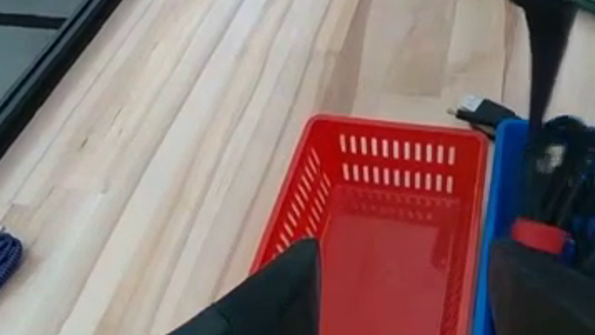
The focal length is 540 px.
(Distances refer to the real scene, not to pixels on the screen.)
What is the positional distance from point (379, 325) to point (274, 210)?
91 millimetres

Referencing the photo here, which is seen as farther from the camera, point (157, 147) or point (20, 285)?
point (157, 147)

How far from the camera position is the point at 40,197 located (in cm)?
43.0

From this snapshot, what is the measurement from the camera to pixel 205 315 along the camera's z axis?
2.90 inches

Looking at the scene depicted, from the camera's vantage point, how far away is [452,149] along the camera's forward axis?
0.327 metres

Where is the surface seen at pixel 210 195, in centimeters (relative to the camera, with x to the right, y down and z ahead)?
(-6.1, 2.0, 39.9)

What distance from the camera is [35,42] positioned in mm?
2147

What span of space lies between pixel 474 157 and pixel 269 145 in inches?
6.35

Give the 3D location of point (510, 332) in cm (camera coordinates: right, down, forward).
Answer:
(3.7, 2.9, 9.0)

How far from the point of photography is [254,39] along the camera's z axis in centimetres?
50.2

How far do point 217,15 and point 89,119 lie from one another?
0.510ft

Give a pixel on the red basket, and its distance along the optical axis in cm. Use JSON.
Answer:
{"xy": [380, 242], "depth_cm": 34.5}

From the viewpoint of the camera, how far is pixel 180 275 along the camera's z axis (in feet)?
1.190

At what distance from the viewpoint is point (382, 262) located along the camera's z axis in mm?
336

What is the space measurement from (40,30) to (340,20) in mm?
2015

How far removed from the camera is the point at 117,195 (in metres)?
0.416

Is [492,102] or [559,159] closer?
[559,159]

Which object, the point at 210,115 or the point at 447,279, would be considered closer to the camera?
the point at 447,279
